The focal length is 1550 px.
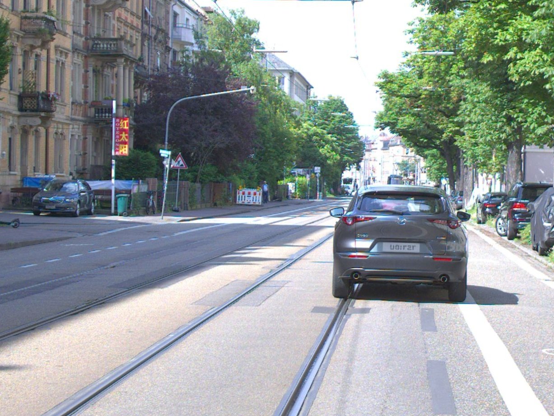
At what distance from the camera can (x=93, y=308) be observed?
18.4m

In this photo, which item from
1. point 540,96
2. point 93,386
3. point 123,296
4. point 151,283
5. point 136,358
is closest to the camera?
point 93,386

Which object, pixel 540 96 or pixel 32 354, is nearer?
pixel 32 354

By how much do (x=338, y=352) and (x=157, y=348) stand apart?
5.35 feet

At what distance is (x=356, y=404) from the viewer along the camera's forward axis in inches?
419

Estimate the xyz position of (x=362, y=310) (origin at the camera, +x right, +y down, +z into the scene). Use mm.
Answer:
(1022, 1222, 18474)

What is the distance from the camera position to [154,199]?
69.6 metres

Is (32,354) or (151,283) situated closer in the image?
(32,354)

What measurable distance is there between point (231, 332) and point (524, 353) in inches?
118

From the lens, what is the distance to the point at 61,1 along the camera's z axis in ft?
252

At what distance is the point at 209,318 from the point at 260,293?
4070 millimetres

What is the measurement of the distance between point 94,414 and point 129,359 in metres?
3.20

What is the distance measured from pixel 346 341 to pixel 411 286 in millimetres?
5622

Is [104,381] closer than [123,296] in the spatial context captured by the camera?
Yes

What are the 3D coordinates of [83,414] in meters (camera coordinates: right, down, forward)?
(-1.25, 1.33, 10.06)

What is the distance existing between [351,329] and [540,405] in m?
5.67

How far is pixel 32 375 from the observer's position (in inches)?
467

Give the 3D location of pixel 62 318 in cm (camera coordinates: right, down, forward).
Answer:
(-233, 119, 1692)

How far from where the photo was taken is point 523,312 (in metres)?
19.3

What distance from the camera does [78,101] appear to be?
79.9 m

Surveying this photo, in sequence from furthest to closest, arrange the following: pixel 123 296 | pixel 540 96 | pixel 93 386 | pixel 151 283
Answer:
pixel 540 96
pixel 151 283
pixel 123 296
pixel 93 386

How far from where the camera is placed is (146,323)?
16.3 metres

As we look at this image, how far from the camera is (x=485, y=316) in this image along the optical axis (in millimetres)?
18176
